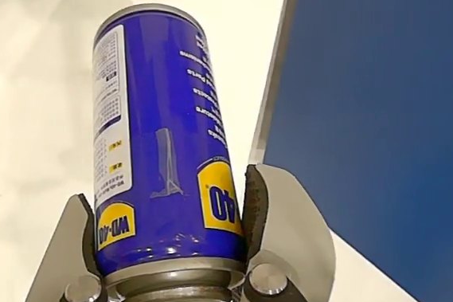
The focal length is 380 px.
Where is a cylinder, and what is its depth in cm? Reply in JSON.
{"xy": [165, 203], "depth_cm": 9.9}
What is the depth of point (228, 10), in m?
0.187
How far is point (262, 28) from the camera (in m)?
0.198
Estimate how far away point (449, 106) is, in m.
0.492
